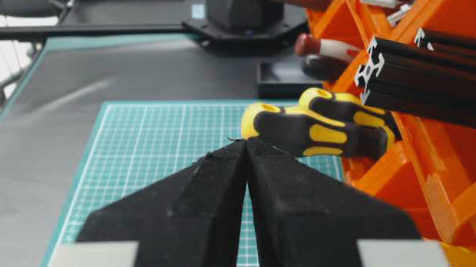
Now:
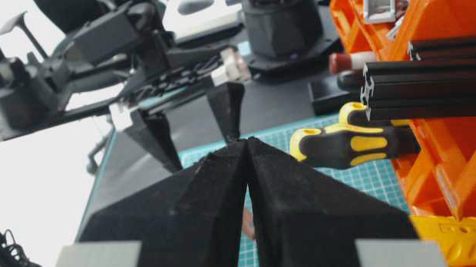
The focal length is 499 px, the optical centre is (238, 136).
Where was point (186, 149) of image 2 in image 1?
[112, 101]
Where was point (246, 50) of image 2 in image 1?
[200, 13]
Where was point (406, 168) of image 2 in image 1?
[359, 171]
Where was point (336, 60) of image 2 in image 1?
[305, 41]
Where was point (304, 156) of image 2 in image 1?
[257, 133]
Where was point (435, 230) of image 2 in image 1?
hidden
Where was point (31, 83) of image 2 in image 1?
out of view
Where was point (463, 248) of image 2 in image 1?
out of view
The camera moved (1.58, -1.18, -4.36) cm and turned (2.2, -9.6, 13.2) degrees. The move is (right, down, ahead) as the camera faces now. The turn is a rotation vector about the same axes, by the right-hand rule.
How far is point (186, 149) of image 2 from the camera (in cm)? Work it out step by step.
In image 1: (112, 101)
Lens distortion: small
Corrected for the turn = (112, 101) rotated by (-2.2, 9.6, -13.2) degrees = (195, 140)
Disparity in x = 195 - 186 = 9 px, too small to triangulate
Depth by eye ≈ 62.8 cm
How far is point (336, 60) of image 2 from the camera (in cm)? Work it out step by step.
In image 1: (305, 41)
Lens distortion: small
Corrected for the turn = (305, 41) rotated by (-2.2, 9.6, -13.2) degrees = (369, 35)
Disparity in x = 369 - 336 = 33 px
Pixels from centre = 369 - 238 = 131 px
Depth = (focal length · move right - pixels from centre · move ahead) / disparity = (499 · 1.58 - 131 · (-4.36)) / 33 = (788.42 - (-571.16)) / 33 = 1359.58 / 33 = 41.2 cm
